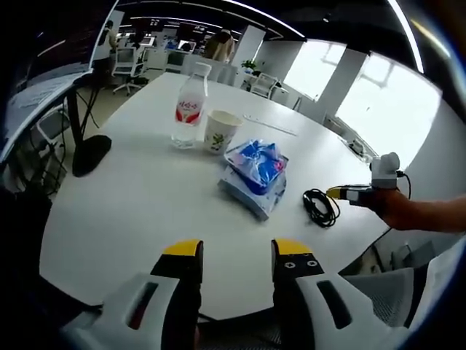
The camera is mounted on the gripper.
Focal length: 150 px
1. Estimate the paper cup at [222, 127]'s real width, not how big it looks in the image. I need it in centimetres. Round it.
6 cm
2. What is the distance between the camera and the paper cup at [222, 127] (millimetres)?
282 mm
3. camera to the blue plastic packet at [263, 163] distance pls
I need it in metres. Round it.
0.34 m
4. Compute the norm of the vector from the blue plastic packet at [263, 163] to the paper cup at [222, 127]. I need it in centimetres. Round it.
13 cm
